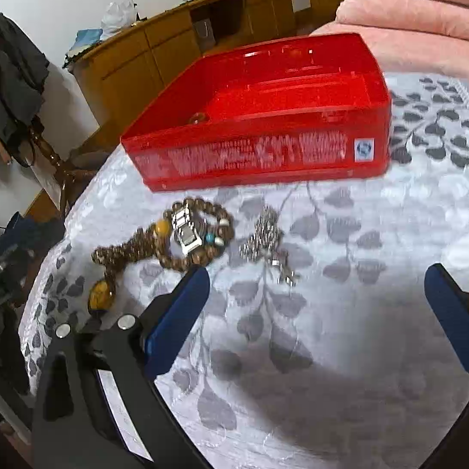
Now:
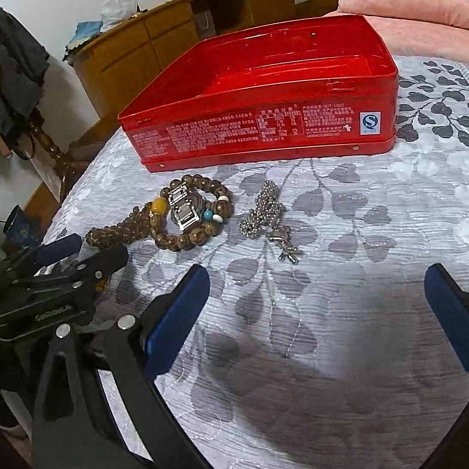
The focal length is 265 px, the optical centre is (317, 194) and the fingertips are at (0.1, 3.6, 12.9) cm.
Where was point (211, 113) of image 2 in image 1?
[211, 139]
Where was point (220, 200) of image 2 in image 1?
[222, 224]
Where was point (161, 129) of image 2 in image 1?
[163, 152]
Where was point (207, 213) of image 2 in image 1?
[209, 236]
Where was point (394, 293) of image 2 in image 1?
[385, 313]
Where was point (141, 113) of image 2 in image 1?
[143, 137]
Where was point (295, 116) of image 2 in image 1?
[292, 143]
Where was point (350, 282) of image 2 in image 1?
[343, 304]
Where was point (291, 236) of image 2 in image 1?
[289, 260]
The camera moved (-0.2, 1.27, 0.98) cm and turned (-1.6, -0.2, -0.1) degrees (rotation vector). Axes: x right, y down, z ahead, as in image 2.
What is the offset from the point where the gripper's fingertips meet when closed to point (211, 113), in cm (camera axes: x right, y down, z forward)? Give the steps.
Same point in image 1: (211, 139)
Lens distortion: too large to triangulate
Estimated depth ≈ 18.0 cm
Right of the camera ≈ -7.9 cm
Down from the camera ≈ -6.1 cm
From the fingertips = (right, down, depth) - fingertips = (-7.9, -6.1, 18.0) - (0.1, 3.6, 12.9) = (-8.0, -9.7, 5.1) cm
Would closing now pinch that exact spot? no
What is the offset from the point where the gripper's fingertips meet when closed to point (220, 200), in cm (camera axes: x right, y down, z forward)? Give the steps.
Same point in image 1: (222, 224)
Lens distortion: too large to triangulate
Estimated depth ≈ 17.9 cm
Right of the camera ≈ -6.8 cm
Down from the camera ≈ 0.4 cm
From the fingertips = (right, down, depth) - fingertips = (-6.8, 0.4, 17.9) - (0.1, 3.6, 12.9) = (-6.9, -3.2, 5.0) cm
Would closing now pinch that exact spot? no
